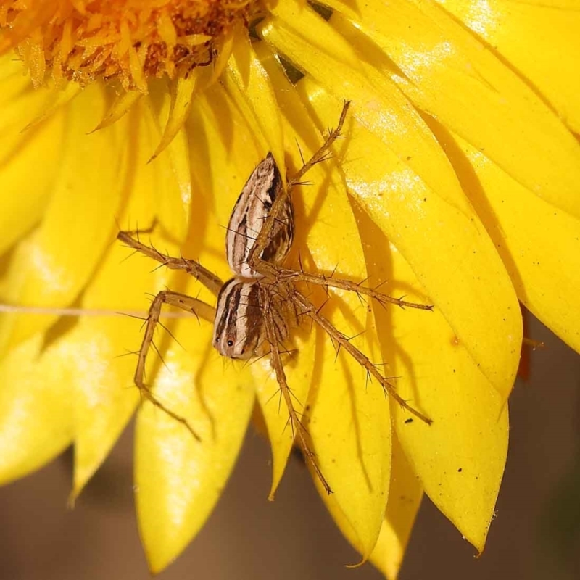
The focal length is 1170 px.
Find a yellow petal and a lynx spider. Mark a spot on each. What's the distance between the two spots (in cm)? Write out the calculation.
Yellow petal: pixel (320, 365), depth: about 4.6 cm
Lynx spider: pixel (259, 291), depth: about 4.6 cm
Difference across the image: about 0.4 cm
Depth difference = 4.6 - 4.6 = 0.0 cm
Distance = sqrt(difference across the image^2 + depth difference^2) = sqrt(0.4^2 + 0.0^2) = 0.4 cm
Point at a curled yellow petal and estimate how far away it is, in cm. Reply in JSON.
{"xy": [434, 336], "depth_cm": 4.3}
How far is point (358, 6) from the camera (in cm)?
4.2
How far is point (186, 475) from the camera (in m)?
0.048
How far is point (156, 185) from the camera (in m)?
0.047
